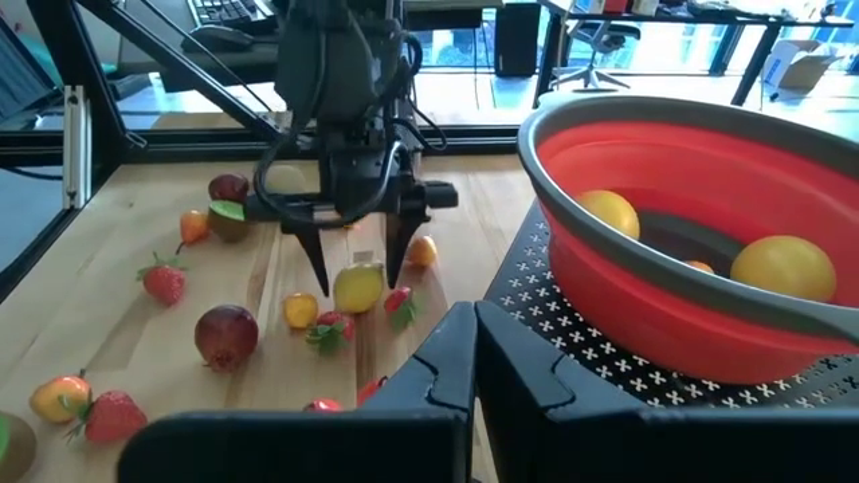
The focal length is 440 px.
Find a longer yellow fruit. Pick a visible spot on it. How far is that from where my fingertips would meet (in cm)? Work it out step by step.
Where the fingertips would meet: pixel (480, 315), depth ≈ 10.9 cm
Longer yellow fruit: pixel (359, 282), depth ≈ 39.2 cm
Forward = object depth − fingertip depth = 39.2 − 10.9 = 28.3 cm
Right of the fingertips ≈ -8.2 cm
Down from the fingertips ≈ 1.9 cm
Straight-line distance = √(forward² + right² + down²) = √(28.3² + (-8.2)² + 1.9²) = 29.5 cm
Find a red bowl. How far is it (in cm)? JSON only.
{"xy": [720, 167], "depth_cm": 27.4}
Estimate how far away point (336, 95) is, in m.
0.285
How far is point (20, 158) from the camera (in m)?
0.588
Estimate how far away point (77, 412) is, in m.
0.300
